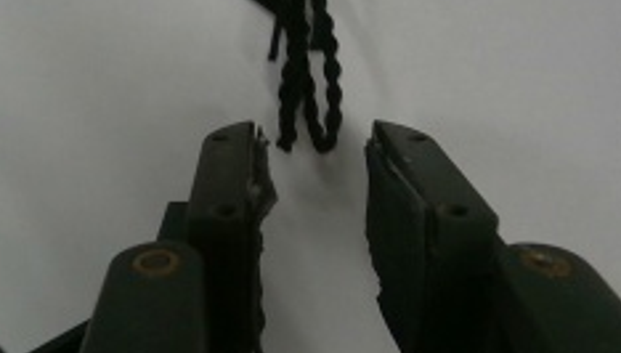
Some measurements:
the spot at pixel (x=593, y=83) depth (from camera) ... 126 mm
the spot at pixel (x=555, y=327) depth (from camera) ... 61 mm
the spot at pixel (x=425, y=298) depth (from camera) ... 75 mm
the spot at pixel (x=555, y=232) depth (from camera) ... 129 mm
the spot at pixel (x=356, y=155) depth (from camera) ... 126 mm
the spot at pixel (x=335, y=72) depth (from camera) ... 123 mm
